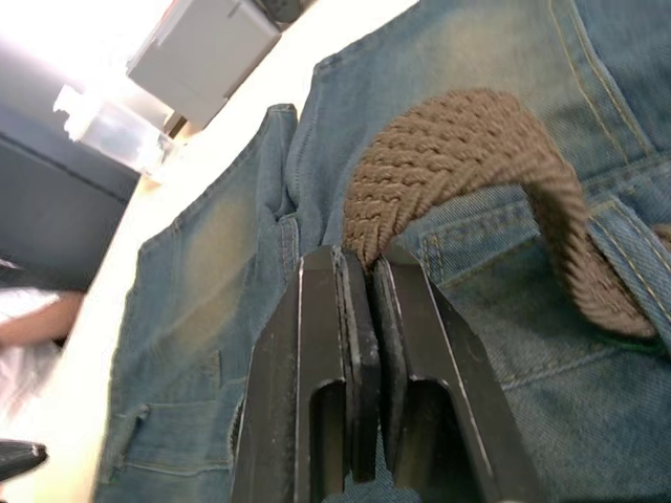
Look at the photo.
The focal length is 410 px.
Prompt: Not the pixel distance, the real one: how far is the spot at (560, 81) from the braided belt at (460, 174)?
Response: 144 millimeters

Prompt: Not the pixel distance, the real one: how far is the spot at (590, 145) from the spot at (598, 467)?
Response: 114 millimeters

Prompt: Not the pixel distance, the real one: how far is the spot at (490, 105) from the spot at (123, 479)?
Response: 363 millimeters

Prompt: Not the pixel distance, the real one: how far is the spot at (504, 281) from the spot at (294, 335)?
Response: 115 millimeters

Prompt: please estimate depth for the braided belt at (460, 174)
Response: 75 millimeters

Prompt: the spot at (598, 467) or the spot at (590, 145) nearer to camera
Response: the spot at (598, 467)

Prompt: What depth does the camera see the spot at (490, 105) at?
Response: 78 millimeters

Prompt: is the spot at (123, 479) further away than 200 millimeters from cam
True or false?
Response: true

